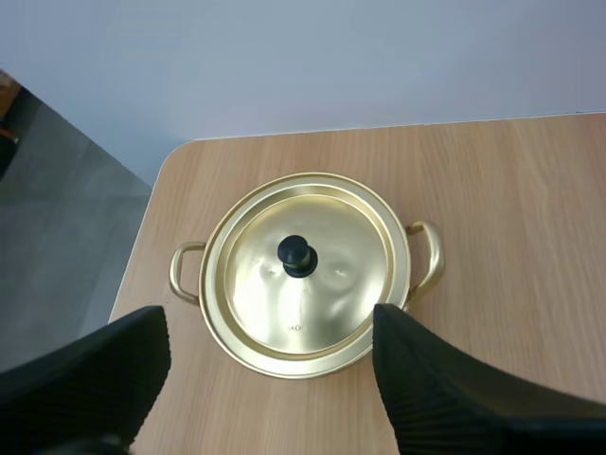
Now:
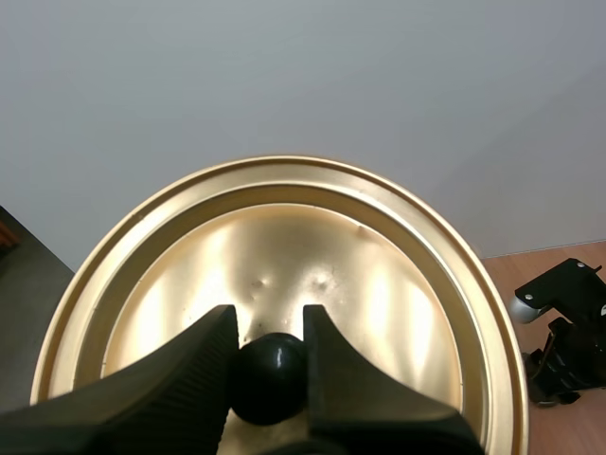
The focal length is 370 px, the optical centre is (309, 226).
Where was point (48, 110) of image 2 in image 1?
out of view
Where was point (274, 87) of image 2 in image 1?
out of view
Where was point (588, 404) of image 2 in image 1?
out of view
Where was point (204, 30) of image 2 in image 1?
out of view
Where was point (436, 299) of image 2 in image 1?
moved
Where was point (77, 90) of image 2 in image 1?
out of view
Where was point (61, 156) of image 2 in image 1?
out of view
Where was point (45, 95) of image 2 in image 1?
out of view
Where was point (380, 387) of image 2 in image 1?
on the gripper
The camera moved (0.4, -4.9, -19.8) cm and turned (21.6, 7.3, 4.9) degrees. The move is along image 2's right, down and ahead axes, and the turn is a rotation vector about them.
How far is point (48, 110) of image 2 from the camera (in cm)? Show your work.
Same point in image 1: out of view, so can't triangulate
Depth ≈ 40.8 cm
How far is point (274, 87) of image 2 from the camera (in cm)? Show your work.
Same point in image 1: out of view, so can't triangulate
Depth ≈ 40.1 cm
